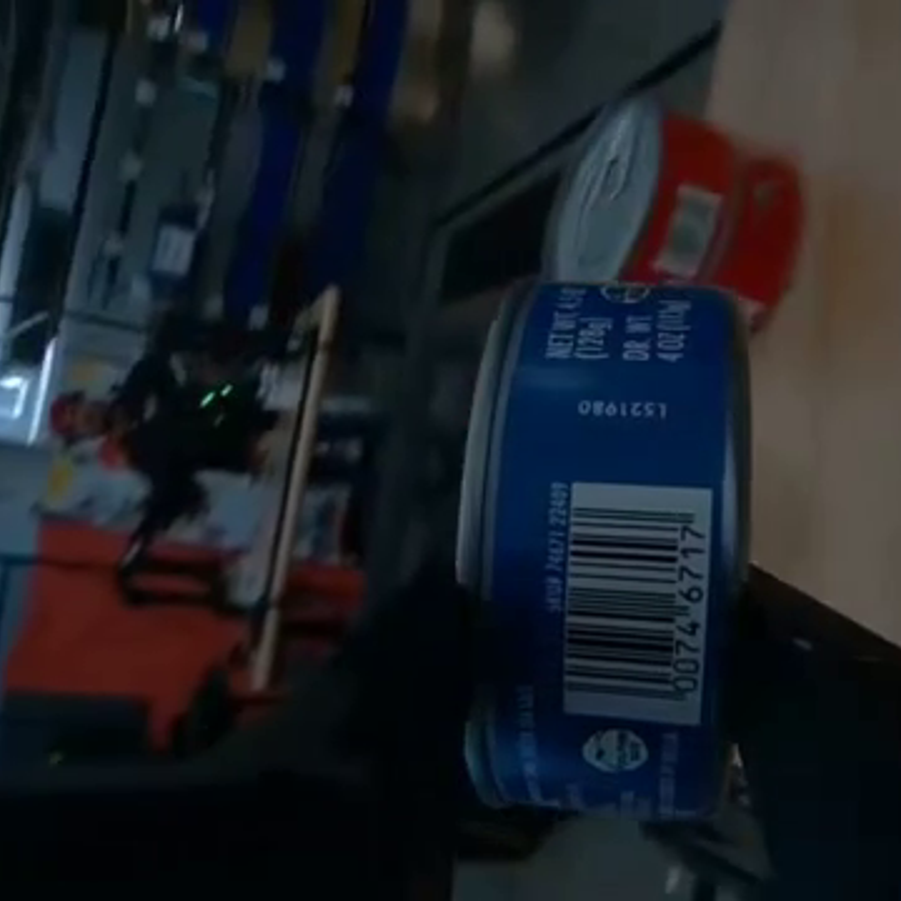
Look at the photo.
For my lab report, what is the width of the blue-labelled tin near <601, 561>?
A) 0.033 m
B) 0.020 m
A) 0.033 m
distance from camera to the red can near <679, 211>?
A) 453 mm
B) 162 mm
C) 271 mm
C) 271 mm
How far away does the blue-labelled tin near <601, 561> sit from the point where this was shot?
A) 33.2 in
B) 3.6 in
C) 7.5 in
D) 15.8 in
B) 3.6 in
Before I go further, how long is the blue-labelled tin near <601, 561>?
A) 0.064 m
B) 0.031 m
A) 0.064 m
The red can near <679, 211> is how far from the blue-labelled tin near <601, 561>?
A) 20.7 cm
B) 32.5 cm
A) 20.7 cm
